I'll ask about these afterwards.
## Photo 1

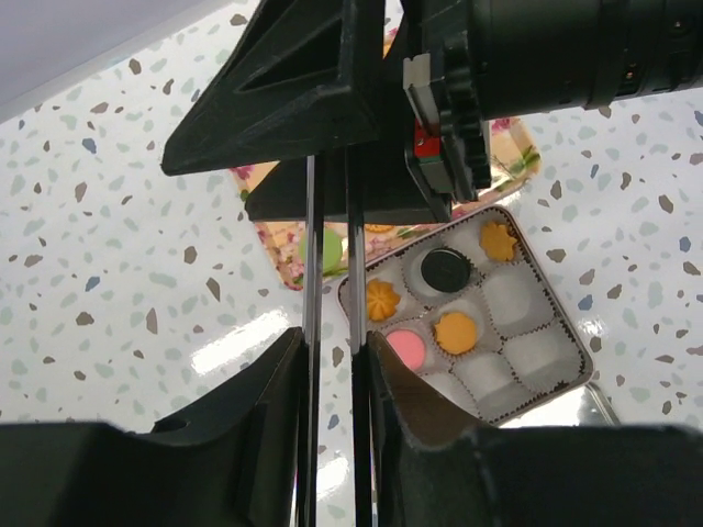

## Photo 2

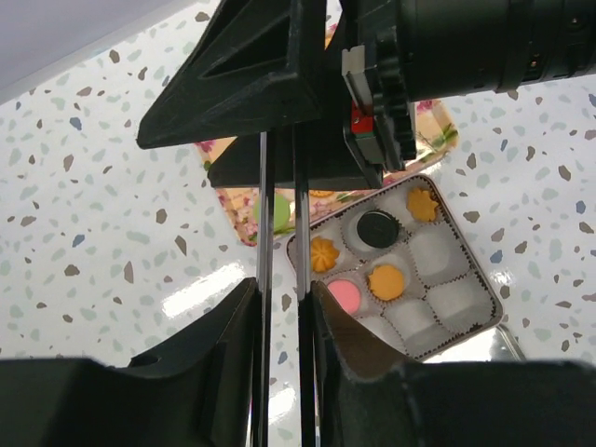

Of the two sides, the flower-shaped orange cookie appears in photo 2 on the right.
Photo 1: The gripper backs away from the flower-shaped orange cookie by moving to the left.
